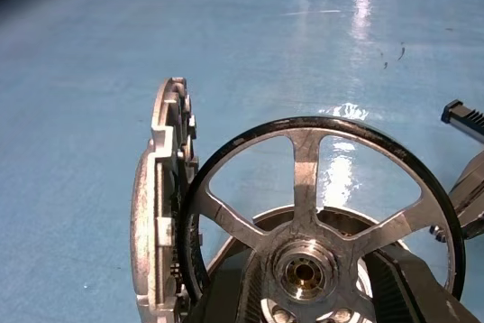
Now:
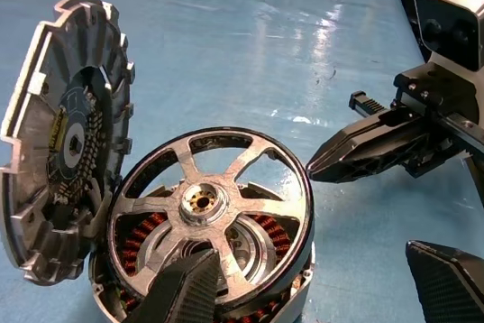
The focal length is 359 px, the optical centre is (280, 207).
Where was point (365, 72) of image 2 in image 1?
[438, 45]
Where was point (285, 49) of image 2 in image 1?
[343, 26]
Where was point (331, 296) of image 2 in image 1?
out of view
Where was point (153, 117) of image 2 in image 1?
[216, 129]
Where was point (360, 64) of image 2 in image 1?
[431, 35]
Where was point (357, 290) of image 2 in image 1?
out of view
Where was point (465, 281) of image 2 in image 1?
on the gripper
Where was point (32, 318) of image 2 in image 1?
out of view
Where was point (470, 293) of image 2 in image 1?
on the gripper
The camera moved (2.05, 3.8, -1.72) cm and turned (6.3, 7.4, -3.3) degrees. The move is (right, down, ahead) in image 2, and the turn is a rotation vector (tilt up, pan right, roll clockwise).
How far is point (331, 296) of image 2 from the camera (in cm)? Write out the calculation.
Same point in image 1: out of view, so can't triangulate
Depth: about 18.1 cm
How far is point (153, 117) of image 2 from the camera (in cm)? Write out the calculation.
Same point in image 1: (216, 129)
Lens distortion: small
Corrected for the turn = (216, 129) rotated by (-6.3, -7.4, 3.3) degrees = (172, 163)
Disparity in y = 163 - 117 = 46 px
Pixels from centre = 163 - 207 = -44 px
Depth = (focal length * move down - pixels from centre * move ahead) / disparity = (359 * 3.8 - (-44) * (-1.72)) / 46 = (1364.2 - 75.68) / 46 = 1288.52 / 46 = 28.0 cm
